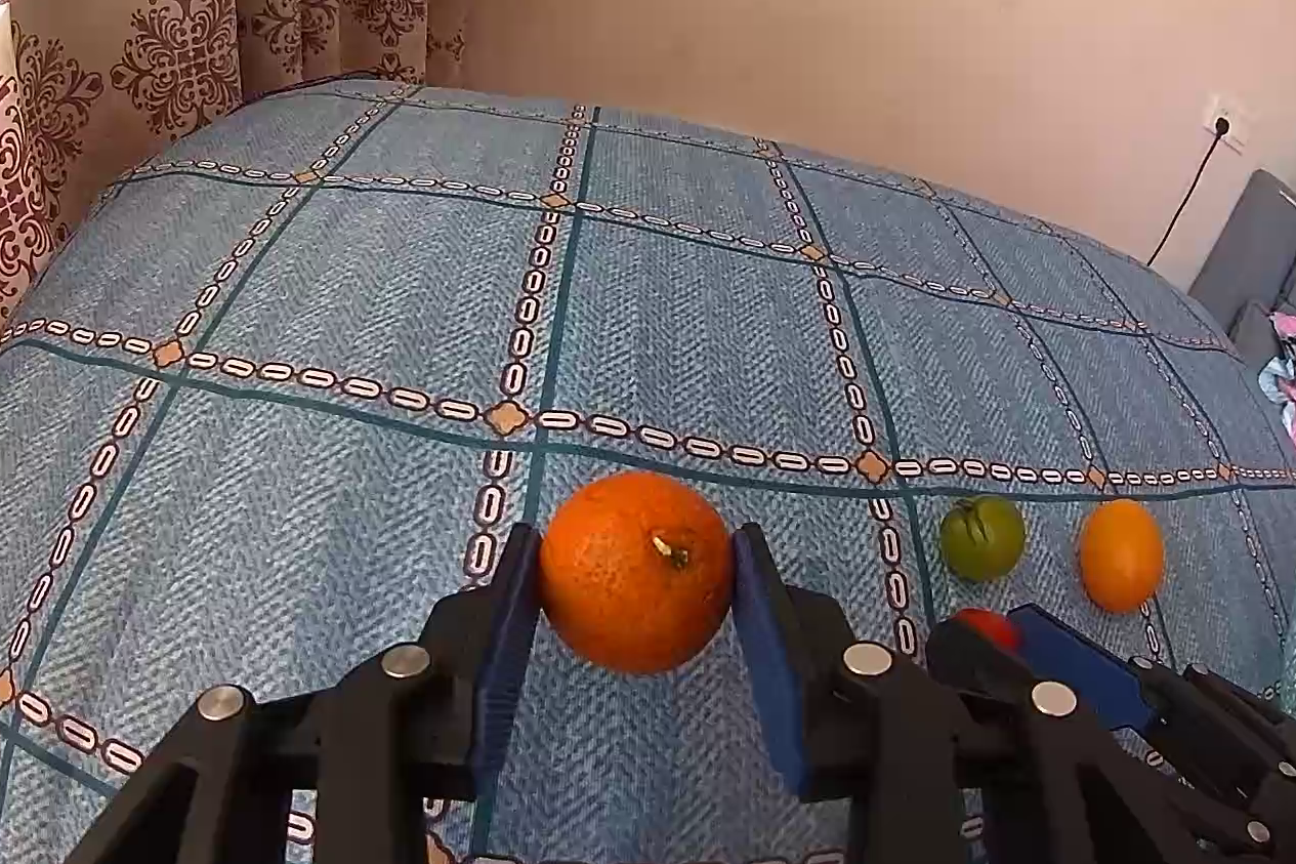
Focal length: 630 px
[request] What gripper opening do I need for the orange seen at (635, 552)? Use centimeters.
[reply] Around 3.5 cm across.
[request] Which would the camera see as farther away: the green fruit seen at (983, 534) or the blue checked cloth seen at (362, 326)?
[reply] The blue checked cloth is further.
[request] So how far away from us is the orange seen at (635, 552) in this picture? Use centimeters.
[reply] Roughly 10.5 cm.
